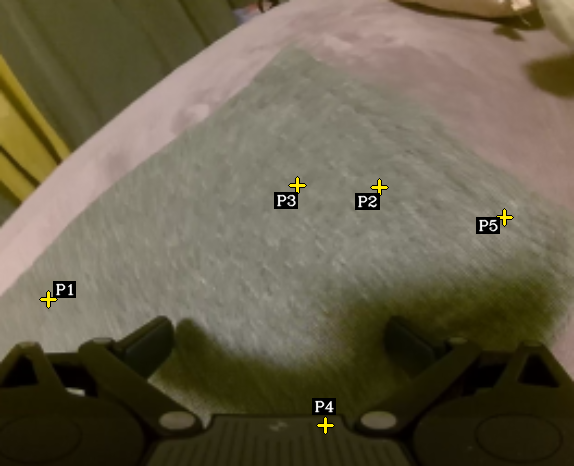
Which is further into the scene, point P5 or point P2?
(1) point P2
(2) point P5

1

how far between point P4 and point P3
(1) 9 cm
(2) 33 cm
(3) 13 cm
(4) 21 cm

3

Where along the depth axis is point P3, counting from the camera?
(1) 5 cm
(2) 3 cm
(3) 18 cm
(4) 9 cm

3

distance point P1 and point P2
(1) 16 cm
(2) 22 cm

2

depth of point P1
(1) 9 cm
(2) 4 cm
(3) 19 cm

3

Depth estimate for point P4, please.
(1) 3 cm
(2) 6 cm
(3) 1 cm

2

